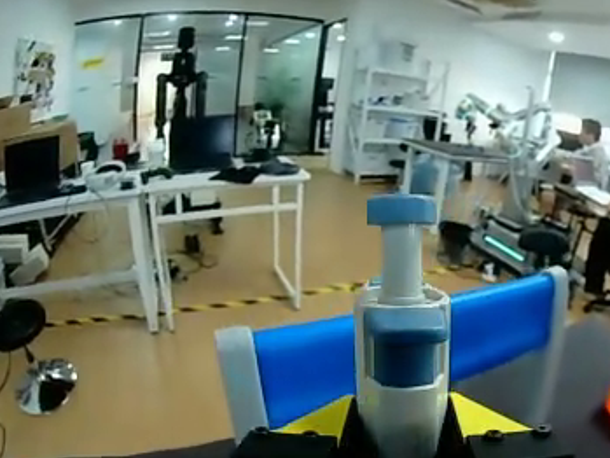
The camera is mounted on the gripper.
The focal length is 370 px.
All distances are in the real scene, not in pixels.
Measured point to point, the point at 462,177 and the point at 345,4 are 10.3 feet apart.
In this image, the depth of the point at 95,341 is roughly 5.5 feet.
The z-distance from the camera to the point at 353,56 is 14.6 feet.
A string stretched from the point at 353,56 to the point at 266,76 would measure 5.3 feet.
The camera depth at the point at 462,177 is 16.7 feet.
The direct distance between the point at 366,39 and the point at 221,170 works out to 11.6 feet.
The camera is separated from the point at 221,170 by 5.9 feet.
